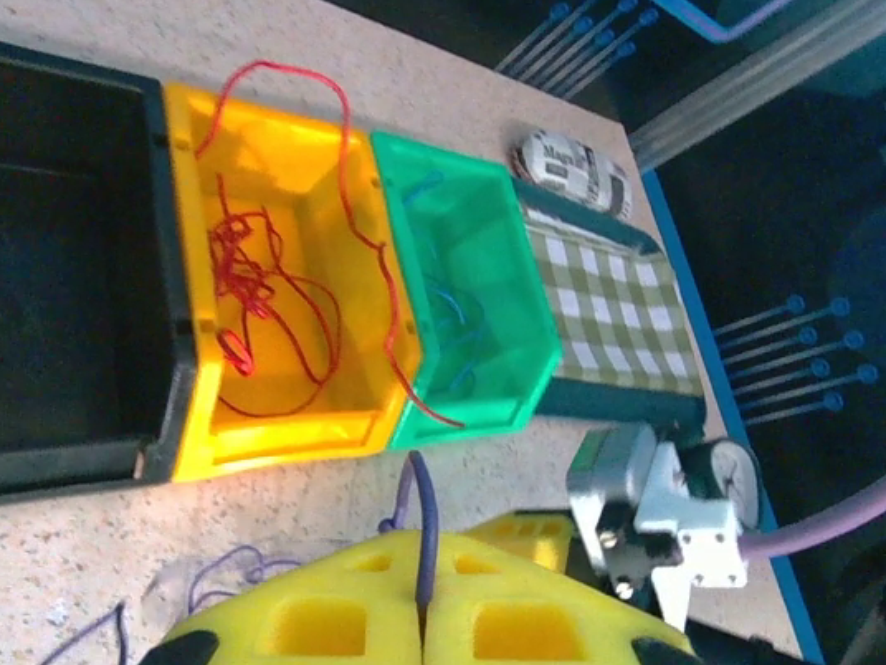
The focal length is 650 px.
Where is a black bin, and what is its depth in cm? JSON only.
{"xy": [40, 363], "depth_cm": 29.5}
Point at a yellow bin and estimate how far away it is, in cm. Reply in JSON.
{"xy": [275, 157], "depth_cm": 36.2}
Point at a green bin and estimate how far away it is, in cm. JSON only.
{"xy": [473, 285], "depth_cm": 46.4}
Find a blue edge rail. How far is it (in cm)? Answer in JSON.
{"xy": [723, 381], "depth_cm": 75.0}
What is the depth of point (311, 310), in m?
0.397
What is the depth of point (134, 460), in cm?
27.2
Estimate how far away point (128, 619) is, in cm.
28.4
